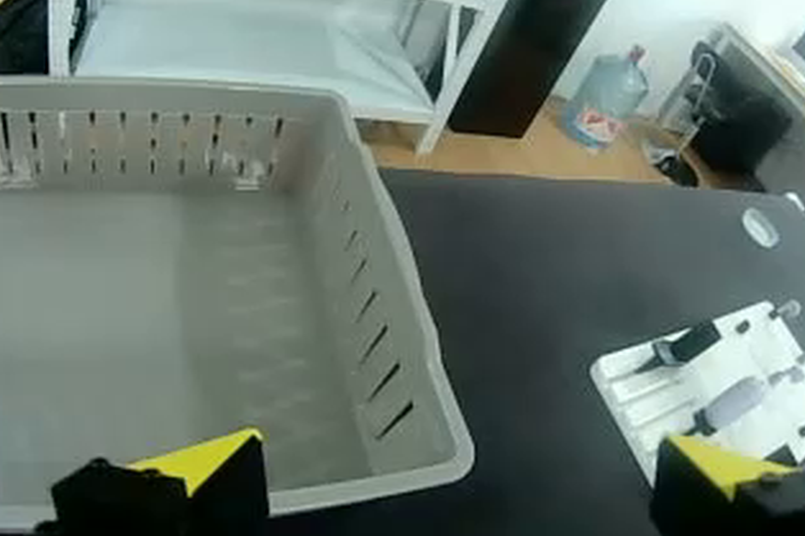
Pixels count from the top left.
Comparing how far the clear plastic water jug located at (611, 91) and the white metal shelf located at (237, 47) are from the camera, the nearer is the white metal shelf.
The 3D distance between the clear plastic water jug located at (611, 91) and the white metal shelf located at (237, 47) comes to 141 centimeters.
